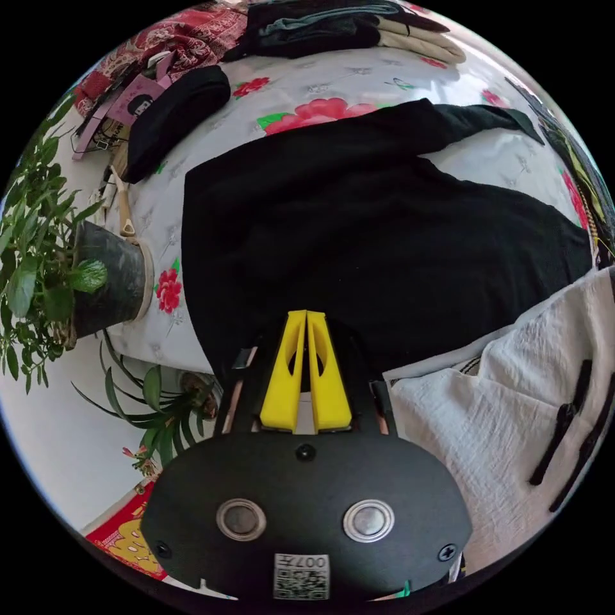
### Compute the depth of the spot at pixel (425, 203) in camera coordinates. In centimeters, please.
16.5 centimetres

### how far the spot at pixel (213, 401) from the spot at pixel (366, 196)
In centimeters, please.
88.0 centimetres

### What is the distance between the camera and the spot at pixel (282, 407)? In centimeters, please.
6.5 centimetres

